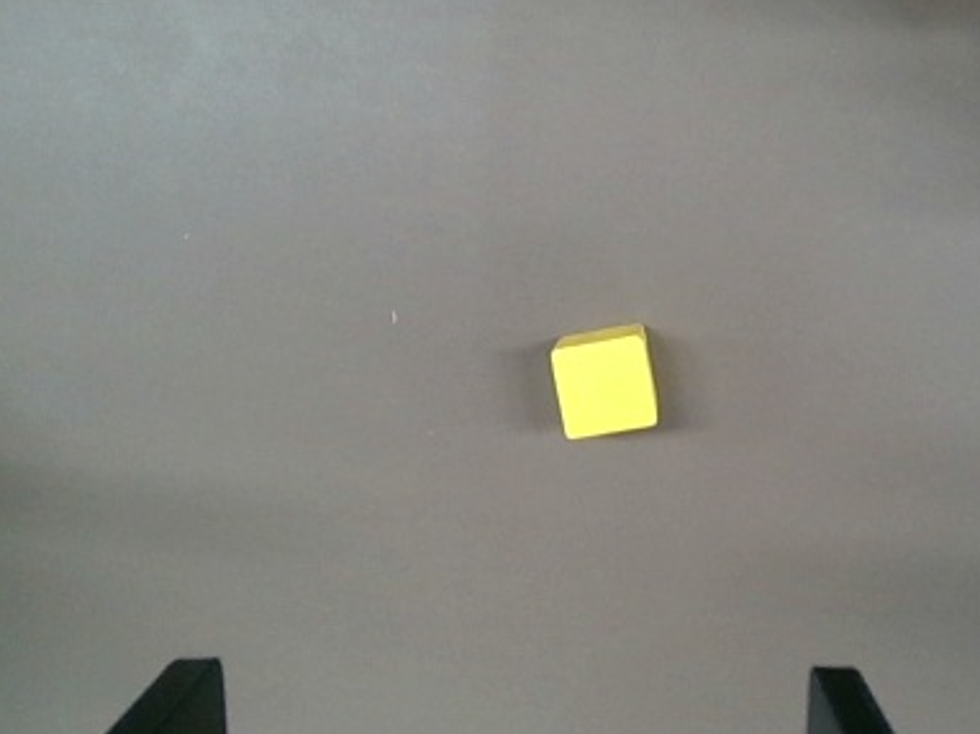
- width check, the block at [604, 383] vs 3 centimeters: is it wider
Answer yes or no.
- yes
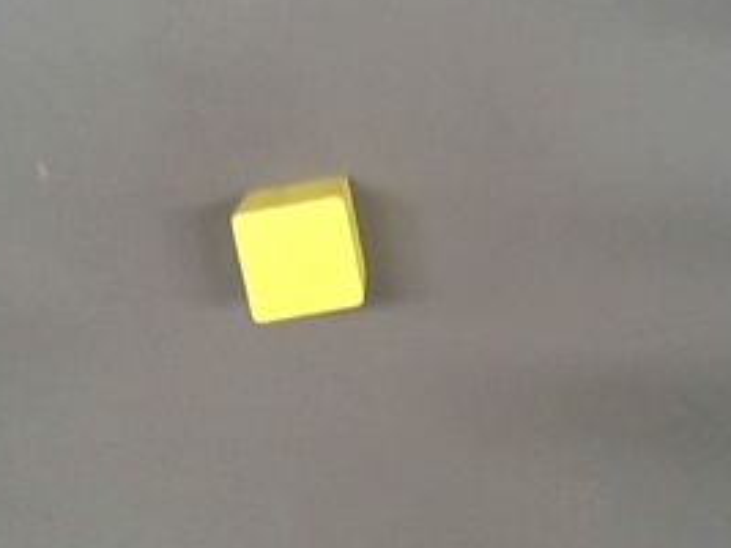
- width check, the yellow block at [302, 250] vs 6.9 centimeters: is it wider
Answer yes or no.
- no
